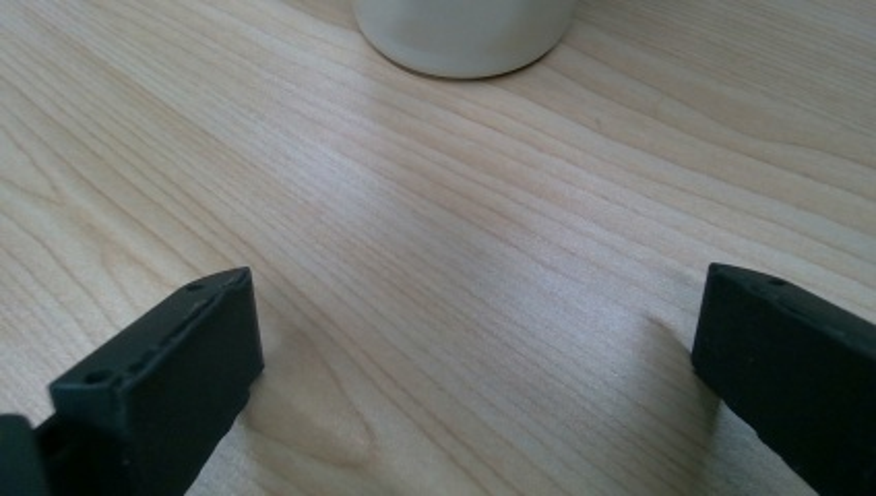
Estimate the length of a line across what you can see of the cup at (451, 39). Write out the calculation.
Actual size ≈ 5.8 cm
Endpoints: (368, 39), (558, 39)
Apparent size = 558 - 368 = 190 px
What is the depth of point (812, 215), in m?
0.114
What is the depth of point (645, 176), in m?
0.119
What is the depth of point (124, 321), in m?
0.101
